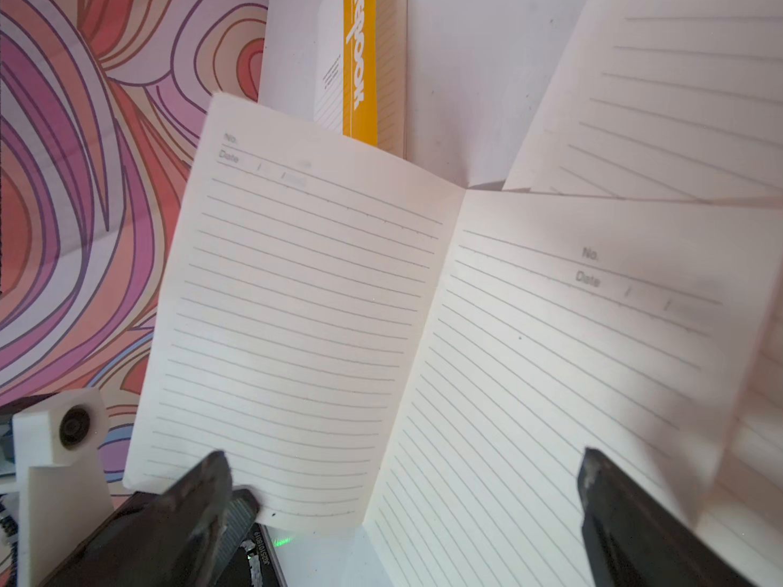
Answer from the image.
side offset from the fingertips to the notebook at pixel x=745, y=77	right 10.1 cm
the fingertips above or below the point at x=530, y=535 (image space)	above
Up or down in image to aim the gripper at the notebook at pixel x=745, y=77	up
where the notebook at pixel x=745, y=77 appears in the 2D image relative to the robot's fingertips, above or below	above
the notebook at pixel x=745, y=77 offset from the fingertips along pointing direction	6.0 cm
